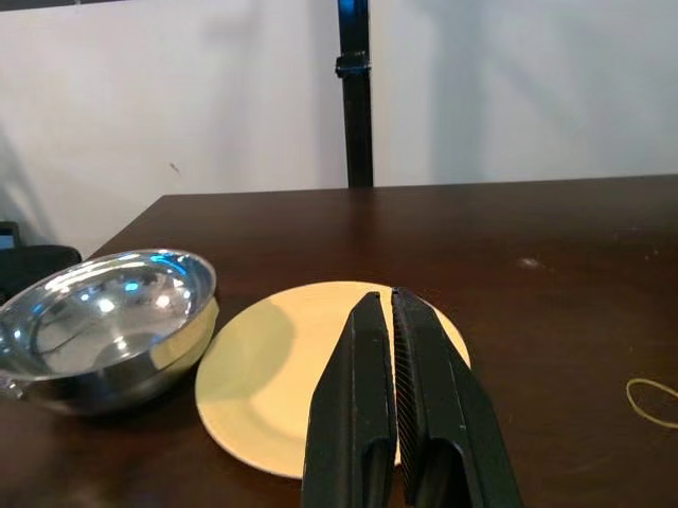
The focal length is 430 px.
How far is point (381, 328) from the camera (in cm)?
8.6
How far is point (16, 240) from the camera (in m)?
1.142
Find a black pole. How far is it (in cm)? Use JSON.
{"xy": [356, 95], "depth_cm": 75.5}
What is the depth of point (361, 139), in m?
0.787
